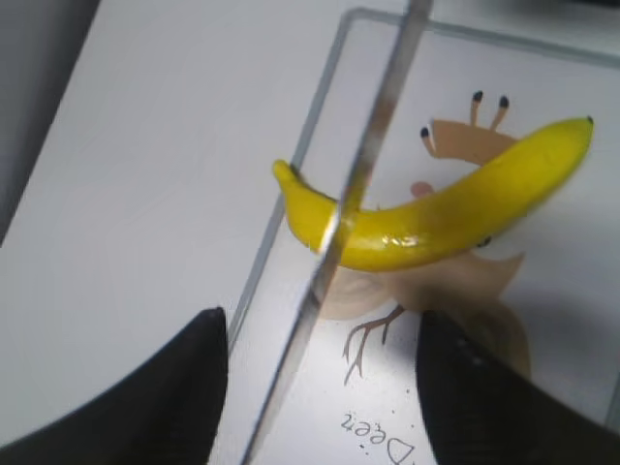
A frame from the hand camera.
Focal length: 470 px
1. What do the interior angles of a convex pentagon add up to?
540 degrees
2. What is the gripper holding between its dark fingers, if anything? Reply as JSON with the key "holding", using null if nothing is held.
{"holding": null}
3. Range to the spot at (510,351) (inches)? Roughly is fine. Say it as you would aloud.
eleven inches
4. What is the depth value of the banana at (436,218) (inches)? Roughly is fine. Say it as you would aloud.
ten inches
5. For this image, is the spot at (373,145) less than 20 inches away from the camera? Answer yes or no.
yes
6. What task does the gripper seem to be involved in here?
Picking up or placing a banana
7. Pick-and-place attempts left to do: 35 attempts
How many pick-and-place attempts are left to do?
There are 35 attempts left to do.
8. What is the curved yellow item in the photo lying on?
It is lying on a white surface with a brown cartoon animal drawn on it.
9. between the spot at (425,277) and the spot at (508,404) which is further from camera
the spot at (425,277)
